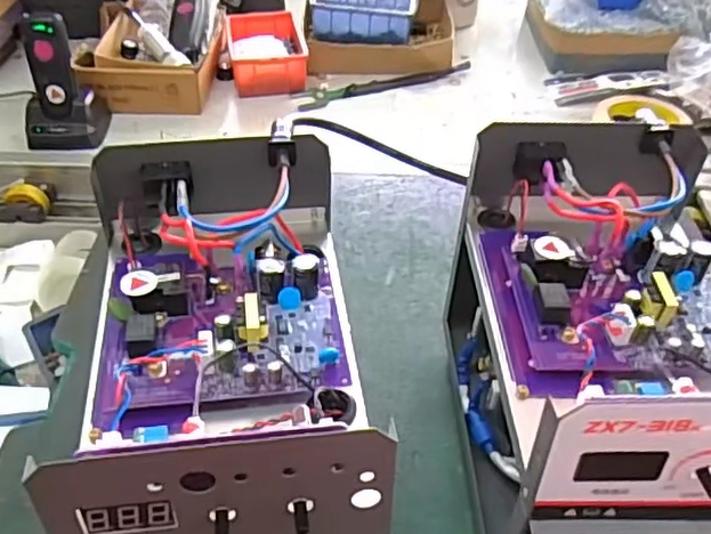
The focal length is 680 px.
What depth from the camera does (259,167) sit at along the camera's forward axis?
1.438ft

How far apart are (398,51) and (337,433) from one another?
71.7 cm

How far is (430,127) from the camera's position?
83.2 centimetres

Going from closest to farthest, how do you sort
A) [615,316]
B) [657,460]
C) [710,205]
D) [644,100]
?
[657,460] → [615,316] → [710,205] → [644,100]

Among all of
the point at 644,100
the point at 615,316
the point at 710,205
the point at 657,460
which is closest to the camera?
the point at 657,460

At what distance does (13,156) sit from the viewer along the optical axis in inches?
30.62

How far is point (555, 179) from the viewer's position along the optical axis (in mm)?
439

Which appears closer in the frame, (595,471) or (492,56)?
(595,471)

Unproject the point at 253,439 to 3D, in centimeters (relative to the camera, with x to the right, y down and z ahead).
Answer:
(-4.3, 7.3, 28.3)

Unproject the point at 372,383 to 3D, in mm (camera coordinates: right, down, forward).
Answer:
(13, 92, 536)

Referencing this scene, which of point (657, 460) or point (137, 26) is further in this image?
point (137, 26)

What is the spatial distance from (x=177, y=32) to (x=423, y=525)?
2.347 feet

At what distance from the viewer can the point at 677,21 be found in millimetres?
890

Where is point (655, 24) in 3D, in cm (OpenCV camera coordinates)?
(38.5, -31.2, 90.2)

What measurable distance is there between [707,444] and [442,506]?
0.21 m

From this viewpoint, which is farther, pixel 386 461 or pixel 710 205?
pixel 710 205

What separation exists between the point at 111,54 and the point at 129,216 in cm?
50.4

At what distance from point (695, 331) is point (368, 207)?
1.220 feet

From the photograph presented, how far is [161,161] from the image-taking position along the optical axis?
17.01 inches

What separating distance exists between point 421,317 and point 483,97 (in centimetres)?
40.2

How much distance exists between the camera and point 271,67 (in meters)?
0.85

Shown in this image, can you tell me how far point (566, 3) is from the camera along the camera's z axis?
89.5 centimetres

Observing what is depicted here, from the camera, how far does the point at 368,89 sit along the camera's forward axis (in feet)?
2.91
